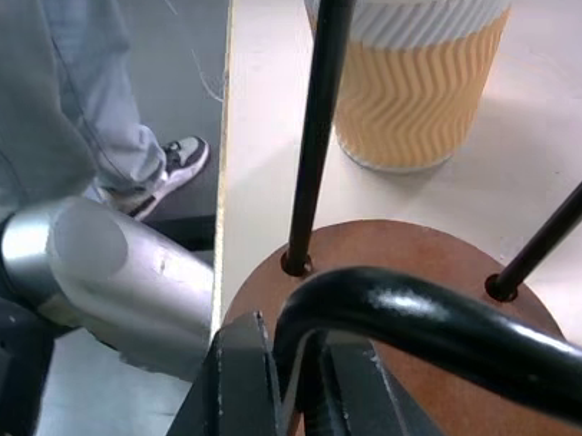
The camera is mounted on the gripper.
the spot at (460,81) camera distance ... 186 mm.
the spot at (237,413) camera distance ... 66 mm.
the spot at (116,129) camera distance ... 949 mm.
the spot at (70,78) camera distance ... 828 mm.
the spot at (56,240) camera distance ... 346 mm.
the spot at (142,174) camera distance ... 1045 mm.
